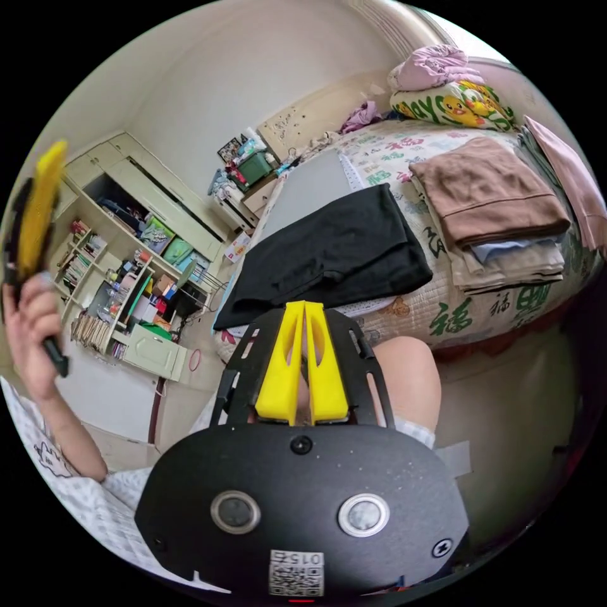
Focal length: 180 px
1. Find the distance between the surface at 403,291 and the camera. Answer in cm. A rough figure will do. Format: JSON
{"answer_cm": 30}
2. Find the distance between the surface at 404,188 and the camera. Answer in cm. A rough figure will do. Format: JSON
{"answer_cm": 43}
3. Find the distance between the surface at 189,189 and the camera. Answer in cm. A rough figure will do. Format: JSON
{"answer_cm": 218}
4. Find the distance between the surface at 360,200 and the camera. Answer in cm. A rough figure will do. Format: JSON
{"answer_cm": 46}
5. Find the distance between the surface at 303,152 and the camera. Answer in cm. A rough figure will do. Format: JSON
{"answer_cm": 145}
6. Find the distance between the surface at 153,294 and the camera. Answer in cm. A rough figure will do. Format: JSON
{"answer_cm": 191}
